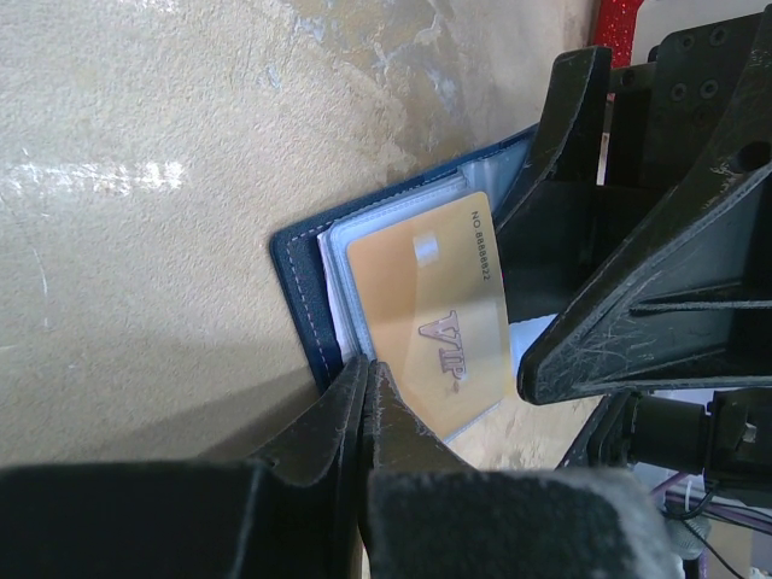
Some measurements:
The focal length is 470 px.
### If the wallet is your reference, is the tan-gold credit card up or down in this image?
Down.

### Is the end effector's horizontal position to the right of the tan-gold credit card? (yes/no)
No.

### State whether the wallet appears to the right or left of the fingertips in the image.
Right.

